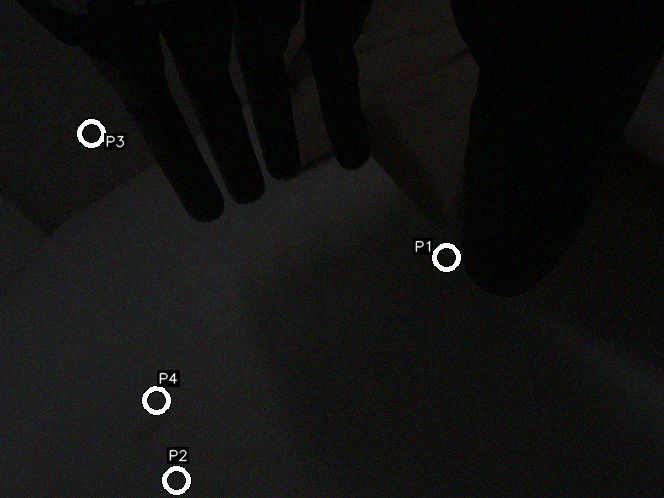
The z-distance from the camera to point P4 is 18.9 cm.
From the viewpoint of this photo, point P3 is 62.2 cm away.
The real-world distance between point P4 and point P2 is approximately 5.0 cm.
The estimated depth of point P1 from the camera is 17.5 cm.
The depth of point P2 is 14.8 cm.
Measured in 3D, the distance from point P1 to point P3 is 64.1 cm.
